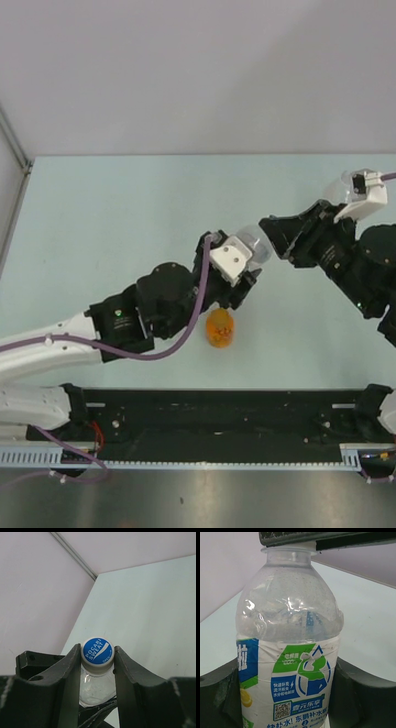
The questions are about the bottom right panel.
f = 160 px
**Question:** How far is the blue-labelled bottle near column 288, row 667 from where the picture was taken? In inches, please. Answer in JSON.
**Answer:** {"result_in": 3.3}

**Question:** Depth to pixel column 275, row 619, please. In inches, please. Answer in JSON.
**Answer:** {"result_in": 3.2}

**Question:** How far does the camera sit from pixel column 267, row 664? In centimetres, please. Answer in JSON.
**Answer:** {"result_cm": 8.0}

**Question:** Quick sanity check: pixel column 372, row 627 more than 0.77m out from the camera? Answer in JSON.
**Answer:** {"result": false}

